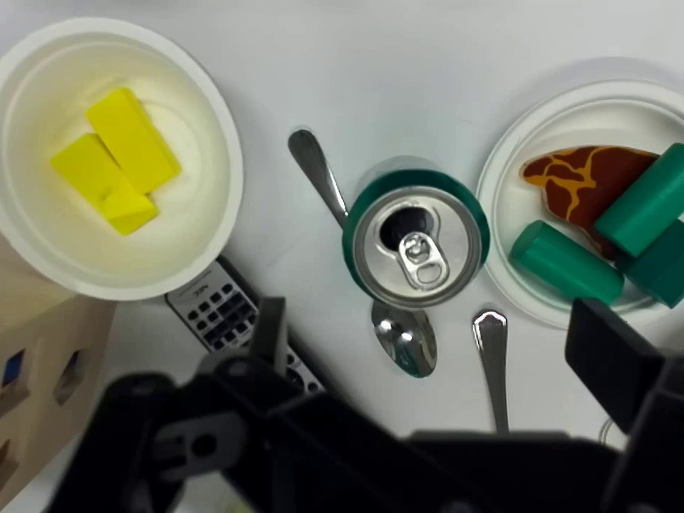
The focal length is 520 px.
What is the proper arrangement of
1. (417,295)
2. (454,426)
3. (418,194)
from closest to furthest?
(418,194), (417,295), (454,426)

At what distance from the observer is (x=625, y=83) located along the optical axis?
299mm

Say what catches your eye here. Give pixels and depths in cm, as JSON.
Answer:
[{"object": "spoon", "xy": [405, 338], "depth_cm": 33.6}]

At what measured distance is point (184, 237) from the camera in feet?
1.071

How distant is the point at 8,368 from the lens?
0.262 metres

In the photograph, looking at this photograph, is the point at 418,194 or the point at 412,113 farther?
the point at 412,113

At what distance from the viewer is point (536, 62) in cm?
30.7

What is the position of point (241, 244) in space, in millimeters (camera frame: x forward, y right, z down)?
(347, -67, -8)

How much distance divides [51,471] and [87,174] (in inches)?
9.63

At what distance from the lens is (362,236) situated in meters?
0.246

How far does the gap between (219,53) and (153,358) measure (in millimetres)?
213

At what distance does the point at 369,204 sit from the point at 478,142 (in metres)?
0.115

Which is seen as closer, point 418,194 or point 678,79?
point 418,194

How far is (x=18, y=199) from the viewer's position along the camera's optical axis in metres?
0.302

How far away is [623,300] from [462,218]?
16.1 centimetres

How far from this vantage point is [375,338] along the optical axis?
0.354m

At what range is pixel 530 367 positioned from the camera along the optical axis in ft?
1.151

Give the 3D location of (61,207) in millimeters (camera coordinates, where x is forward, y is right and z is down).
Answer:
(322, -175, -30)
